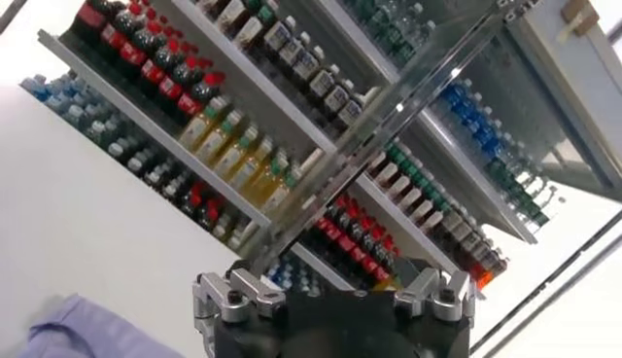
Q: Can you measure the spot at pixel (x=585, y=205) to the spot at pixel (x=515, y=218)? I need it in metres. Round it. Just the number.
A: 0.82
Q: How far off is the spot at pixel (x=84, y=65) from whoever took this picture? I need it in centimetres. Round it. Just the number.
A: 95
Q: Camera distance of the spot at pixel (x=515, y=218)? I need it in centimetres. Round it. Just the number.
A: 139
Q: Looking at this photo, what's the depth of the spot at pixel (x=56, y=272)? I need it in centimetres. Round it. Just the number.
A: 31
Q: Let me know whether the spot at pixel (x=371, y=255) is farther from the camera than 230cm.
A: no
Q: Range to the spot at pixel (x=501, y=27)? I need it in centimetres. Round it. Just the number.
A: 98
